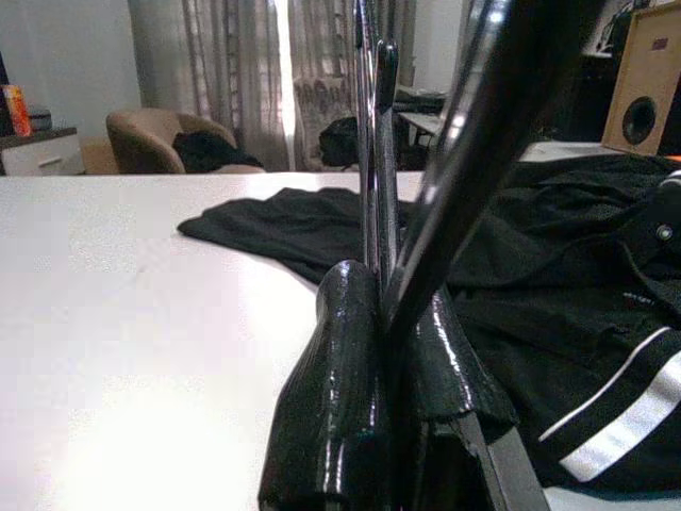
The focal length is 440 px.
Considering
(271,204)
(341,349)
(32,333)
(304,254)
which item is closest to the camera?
(341,349)

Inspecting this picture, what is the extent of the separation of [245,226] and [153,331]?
0.659 ft

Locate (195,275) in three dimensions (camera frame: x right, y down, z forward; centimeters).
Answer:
(-13.5, 1.8, 39.0)

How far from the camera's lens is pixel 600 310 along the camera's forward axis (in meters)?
0.27

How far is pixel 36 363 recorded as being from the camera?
269 mm

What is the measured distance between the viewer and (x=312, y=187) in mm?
682

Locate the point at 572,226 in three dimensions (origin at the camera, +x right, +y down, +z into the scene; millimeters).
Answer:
(182, -23, 343)

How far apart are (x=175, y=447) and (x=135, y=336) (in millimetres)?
112

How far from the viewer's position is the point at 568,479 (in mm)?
194

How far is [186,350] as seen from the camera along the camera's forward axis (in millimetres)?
285

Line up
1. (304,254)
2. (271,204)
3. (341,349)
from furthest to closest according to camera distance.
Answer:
(271,204) → (304,254) → (341,349)

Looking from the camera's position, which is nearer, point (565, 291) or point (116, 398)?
point (116, 398)

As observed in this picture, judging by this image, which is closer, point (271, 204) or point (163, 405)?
point (163, 405)

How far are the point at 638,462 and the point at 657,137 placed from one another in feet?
3.68

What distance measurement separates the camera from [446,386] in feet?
0.20

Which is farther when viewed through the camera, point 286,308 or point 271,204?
point 271,204

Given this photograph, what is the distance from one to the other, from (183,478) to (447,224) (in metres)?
0.18

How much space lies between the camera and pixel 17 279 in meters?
0.38

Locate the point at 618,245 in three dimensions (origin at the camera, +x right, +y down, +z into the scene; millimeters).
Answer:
(192, -7, 301)

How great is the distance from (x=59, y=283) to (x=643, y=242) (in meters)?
0.46

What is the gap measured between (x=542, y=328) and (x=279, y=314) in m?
0.18

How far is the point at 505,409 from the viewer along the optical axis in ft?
0.21

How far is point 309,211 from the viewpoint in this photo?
537 mm
